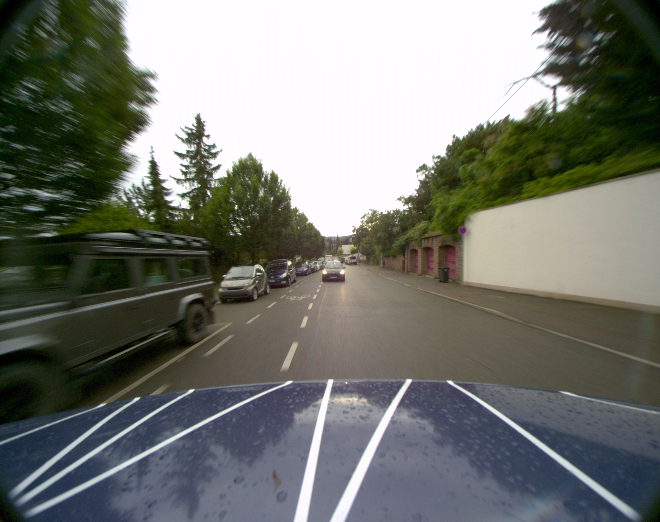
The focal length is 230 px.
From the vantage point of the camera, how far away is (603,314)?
590 cm

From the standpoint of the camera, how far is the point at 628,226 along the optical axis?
538 centimetres

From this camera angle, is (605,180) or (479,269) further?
(479,269)

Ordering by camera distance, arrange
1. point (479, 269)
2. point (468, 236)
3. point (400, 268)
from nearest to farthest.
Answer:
1. point (479, 269)
2. point (468, 236)
3. point (400, 268)

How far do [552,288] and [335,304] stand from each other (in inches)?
274

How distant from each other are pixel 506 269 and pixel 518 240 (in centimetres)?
125

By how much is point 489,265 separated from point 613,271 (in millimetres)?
4397

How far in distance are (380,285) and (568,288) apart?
9070 mm

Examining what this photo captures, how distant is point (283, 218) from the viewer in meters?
17.5

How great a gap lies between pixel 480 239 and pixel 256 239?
14226 millimetres

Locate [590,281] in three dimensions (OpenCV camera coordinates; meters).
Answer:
(6.92, 0.47, 6.19)

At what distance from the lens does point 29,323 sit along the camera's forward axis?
241 cm

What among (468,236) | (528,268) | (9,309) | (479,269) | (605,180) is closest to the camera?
(9,309)

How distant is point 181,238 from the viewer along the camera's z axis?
620 inches

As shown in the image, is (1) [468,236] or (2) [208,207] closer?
(1) [468,236]

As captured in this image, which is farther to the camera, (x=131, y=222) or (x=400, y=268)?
(x=400, y=268)

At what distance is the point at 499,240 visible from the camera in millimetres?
9422

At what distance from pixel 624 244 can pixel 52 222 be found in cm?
1138

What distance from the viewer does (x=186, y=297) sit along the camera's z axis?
4.63 m

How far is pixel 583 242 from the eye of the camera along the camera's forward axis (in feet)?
20.7

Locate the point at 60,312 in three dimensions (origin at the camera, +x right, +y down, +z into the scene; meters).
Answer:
(-2.96, 0.54, 2.53)

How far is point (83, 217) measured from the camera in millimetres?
4353

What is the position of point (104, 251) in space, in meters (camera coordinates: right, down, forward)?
(-3.01, -0.16, 3.08)
